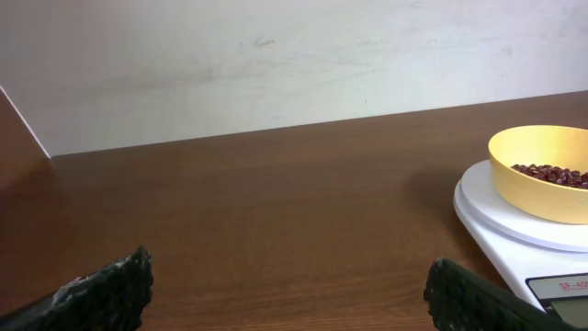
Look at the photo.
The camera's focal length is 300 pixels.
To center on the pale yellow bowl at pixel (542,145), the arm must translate right.
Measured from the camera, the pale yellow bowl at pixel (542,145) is 32 centimetres away.
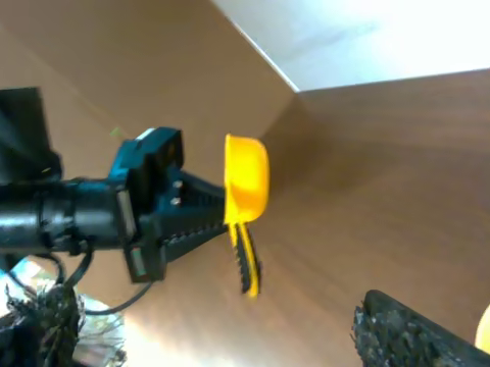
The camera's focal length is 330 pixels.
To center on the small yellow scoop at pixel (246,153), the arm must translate right.
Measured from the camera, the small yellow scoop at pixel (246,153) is 22 centimetres away.
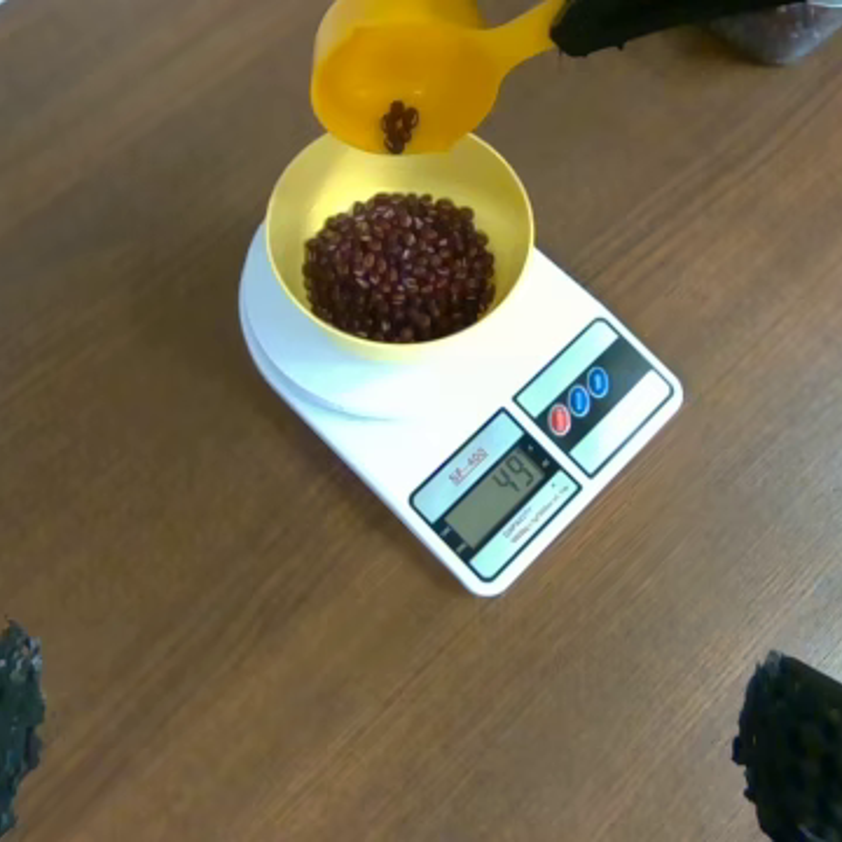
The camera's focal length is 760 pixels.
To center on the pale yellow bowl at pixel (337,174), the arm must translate left.
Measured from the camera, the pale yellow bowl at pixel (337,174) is 37 centimetres away.
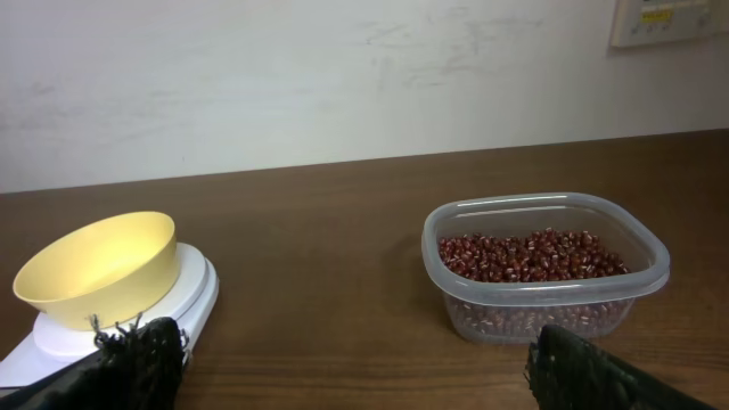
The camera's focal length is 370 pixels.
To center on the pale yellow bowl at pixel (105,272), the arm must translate left.
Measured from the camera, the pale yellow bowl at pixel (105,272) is 35 centimetres away.
